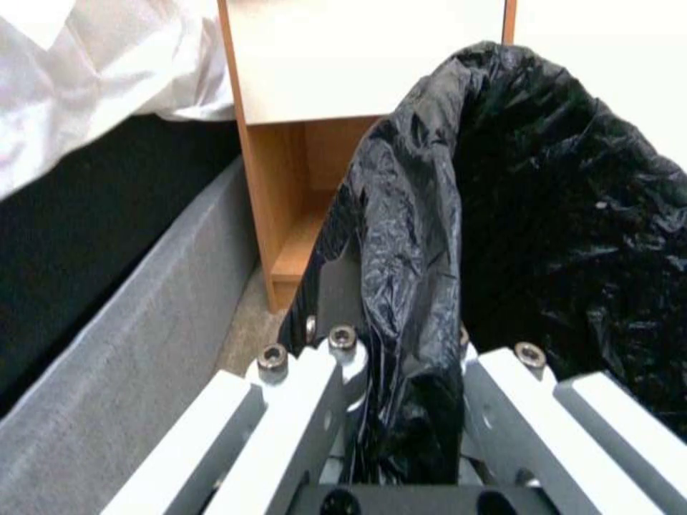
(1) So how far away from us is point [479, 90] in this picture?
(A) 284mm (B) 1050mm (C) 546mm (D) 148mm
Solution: (D) 148mm
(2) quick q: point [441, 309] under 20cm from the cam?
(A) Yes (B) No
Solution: (A) Yes
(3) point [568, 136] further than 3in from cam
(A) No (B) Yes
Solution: (B) Yes
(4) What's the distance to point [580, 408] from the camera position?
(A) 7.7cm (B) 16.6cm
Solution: (A) 7.7cm
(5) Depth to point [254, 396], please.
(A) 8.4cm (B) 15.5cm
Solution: (A) 8.4cm
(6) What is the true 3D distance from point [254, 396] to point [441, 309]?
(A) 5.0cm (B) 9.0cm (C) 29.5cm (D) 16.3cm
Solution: (A) 5.0cm
